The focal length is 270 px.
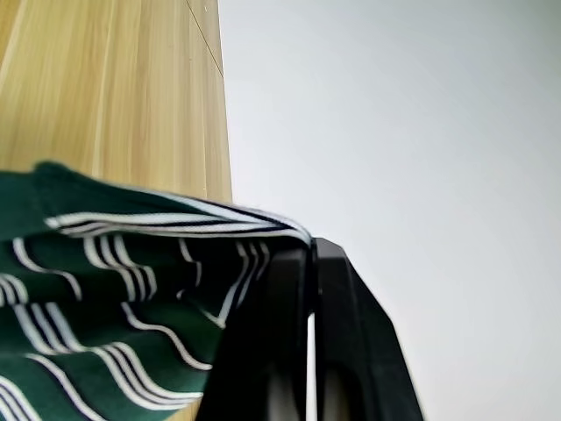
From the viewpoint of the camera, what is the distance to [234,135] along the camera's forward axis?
71.6 centimetres

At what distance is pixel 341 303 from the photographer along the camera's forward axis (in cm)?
6.2

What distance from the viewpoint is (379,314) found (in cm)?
6.1
